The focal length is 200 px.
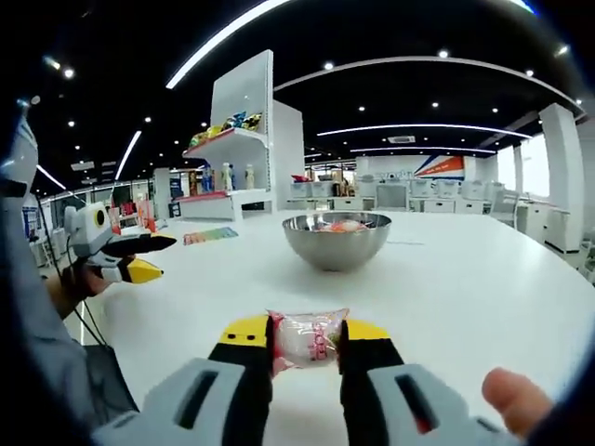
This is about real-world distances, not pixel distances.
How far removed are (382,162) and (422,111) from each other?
2425 mm

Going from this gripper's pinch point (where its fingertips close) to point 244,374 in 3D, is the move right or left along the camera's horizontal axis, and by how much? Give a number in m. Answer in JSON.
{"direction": "left", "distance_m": 0.032}

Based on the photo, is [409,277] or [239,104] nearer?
[409,277]

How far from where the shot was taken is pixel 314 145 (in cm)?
545.6

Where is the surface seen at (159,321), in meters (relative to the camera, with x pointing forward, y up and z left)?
(0.187, -0.135, 0.201)

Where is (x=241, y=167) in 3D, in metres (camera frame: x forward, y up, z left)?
(1.330, 0.409, 0.469)

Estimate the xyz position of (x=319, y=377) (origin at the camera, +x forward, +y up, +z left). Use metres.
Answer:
(0.129, -0.131, -0.011)

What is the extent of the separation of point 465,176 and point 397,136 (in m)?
2.549

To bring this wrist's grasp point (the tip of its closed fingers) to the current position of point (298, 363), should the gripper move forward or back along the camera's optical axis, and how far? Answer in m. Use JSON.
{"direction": "back", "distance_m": 0.048}

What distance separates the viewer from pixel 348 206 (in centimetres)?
251.9

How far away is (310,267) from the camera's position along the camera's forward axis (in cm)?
37.7

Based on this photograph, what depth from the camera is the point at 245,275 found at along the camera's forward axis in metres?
0.350

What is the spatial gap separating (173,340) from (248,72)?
5.823 ft

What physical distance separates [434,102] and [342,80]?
207.0cm

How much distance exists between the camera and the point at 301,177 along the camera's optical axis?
115.73 inches

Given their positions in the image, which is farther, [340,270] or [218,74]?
[218,74]

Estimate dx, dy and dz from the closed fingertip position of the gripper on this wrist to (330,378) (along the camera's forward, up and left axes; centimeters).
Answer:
(-0.1, -7.6, -1.0)

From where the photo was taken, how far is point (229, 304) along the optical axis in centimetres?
25.2

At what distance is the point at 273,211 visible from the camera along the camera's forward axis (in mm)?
1317

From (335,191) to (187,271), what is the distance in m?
2.568

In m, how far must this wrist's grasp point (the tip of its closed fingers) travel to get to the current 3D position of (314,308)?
0.125

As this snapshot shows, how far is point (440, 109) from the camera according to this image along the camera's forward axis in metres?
3.135

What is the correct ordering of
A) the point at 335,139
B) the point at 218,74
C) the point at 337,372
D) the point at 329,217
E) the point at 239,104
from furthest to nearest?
the point at 335,139, the point at 218,74, the point at 239,104, the point at 329,217, the point at 337,372

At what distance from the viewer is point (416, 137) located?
5027 millimetres

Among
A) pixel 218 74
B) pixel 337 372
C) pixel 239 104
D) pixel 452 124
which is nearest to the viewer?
pixel 337 372

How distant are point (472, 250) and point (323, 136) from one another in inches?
222.30
